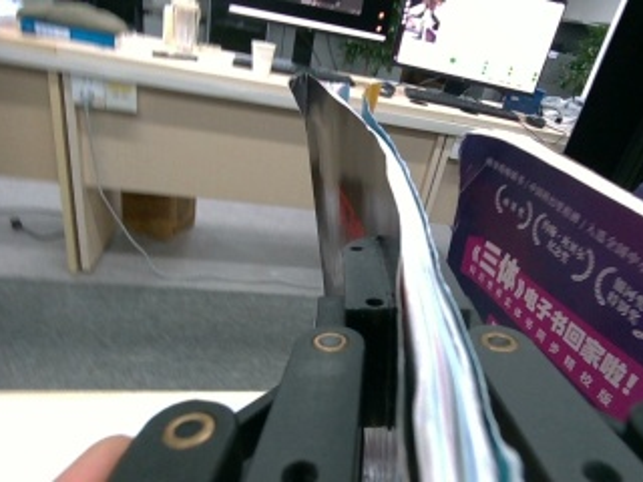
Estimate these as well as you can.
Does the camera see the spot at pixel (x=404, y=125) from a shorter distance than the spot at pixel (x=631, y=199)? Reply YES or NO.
NO
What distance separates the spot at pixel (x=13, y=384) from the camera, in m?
1.12 m
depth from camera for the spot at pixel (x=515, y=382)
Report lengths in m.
0.06 m
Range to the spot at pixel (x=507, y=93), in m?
1.76 m
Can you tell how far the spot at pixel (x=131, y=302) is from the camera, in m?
1.46 m
